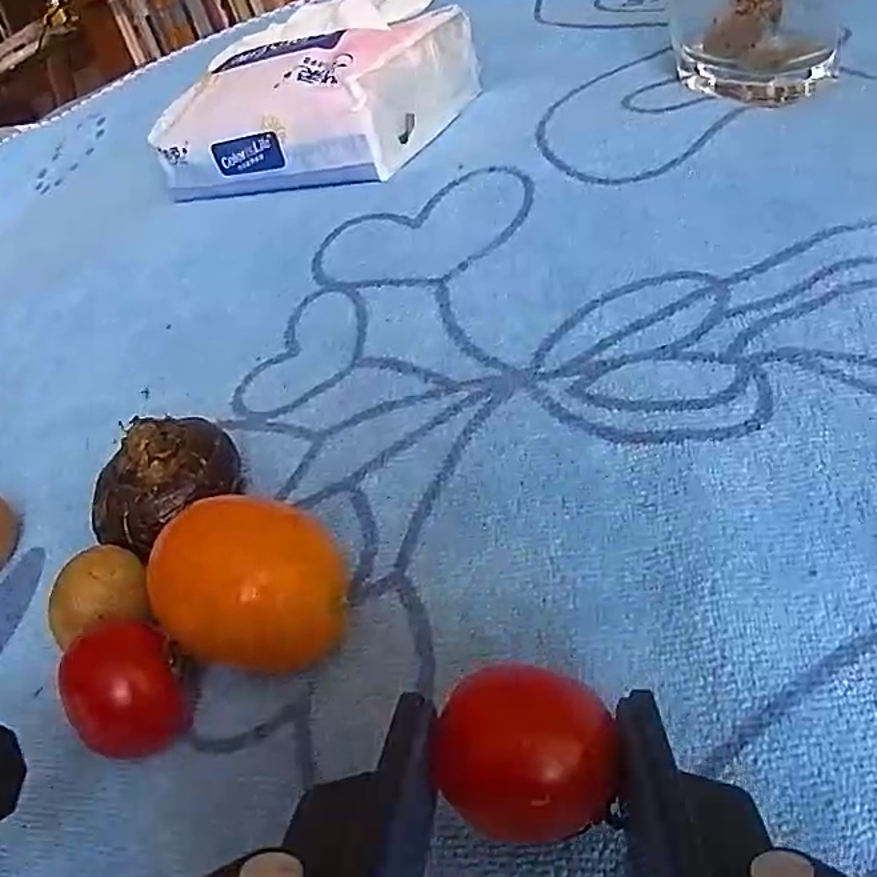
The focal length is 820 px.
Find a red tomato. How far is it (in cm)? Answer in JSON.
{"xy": [524, 756], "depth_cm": 10.9}
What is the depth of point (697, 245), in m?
0.221
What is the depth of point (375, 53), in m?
0.277
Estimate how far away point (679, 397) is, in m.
0.185
